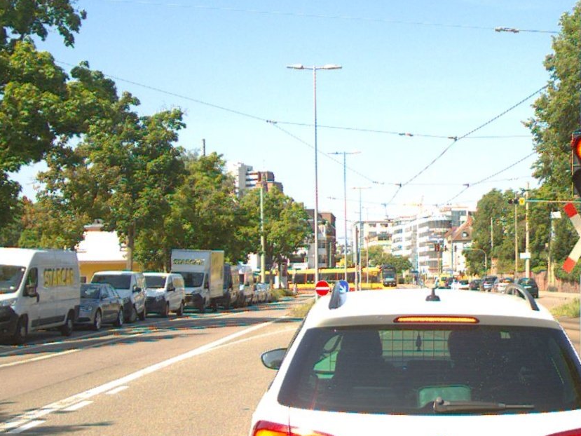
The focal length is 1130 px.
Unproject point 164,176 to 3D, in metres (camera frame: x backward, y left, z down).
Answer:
(-56.94, 6.15, -1.90)

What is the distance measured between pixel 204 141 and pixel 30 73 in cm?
4781

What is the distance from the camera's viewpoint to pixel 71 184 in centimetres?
4707

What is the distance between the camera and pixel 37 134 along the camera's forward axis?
118ft

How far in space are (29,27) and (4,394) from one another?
22492 millimetres

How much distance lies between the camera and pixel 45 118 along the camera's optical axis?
119 feet

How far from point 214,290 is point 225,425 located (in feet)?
162

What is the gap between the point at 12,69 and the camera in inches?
1333

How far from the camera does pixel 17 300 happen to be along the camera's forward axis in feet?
101

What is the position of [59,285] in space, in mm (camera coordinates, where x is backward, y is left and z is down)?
(-33851, 6689, 1902)

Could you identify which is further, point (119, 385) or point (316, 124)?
point (316, 124)

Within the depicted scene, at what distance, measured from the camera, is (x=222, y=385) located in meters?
16.3

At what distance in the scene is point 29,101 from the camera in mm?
32546

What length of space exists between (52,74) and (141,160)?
76.1 feet

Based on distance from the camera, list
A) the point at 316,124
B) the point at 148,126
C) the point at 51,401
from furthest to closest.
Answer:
the point at 148,126 > the point at 316,124 > the point at 51,401

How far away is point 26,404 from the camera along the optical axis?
1419 cm

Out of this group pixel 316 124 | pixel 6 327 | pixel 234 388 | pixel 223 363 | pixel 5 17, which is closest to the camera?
pixel 234 388

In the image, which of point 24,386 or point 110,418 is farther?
point 24,386

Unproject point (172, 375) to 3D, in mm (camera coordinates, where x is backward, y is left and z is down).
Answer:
(-18202, 1864, 2392)

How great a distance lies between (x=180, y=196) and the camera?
2526 inches

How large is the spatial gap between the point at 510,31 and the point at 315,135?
2876 centimetres

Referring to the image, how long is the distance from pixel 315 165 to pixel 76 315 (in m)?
16.4
